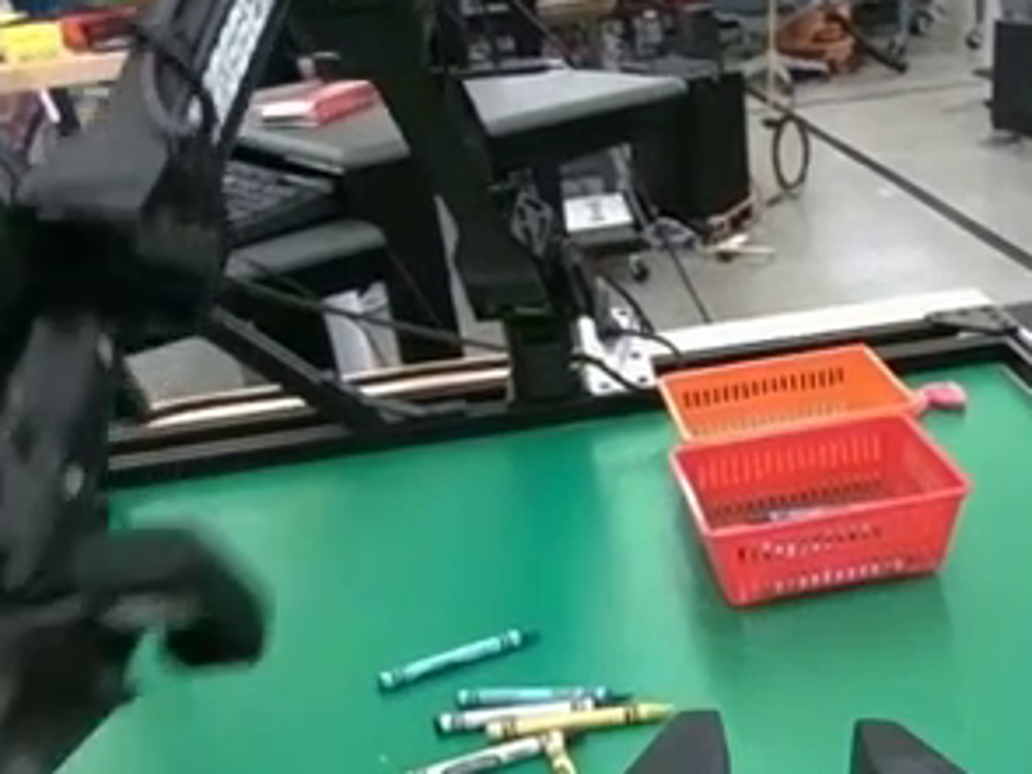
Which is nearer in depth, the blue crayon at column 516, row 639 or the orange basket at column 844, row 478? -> the blue crayon
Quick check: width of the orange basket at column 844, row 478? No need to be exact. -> 17 centimeters
